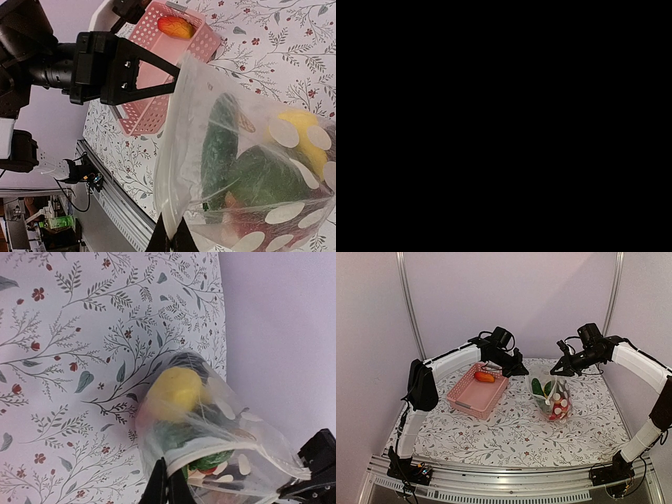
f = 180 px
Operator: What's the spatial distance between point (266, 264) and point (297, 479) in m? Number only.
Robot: 0.557
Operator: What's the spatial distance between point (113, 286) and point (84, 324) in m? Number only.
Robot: 0.072
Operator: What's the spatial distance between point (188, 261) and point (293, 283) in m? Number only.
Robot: 0.323
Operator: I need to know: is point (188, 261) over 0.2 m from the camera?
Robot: yes
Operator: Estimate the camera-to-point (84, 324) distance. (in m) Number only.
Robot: 0.206
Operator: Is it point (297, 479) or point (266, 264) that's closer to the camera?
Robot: point (297, 479)
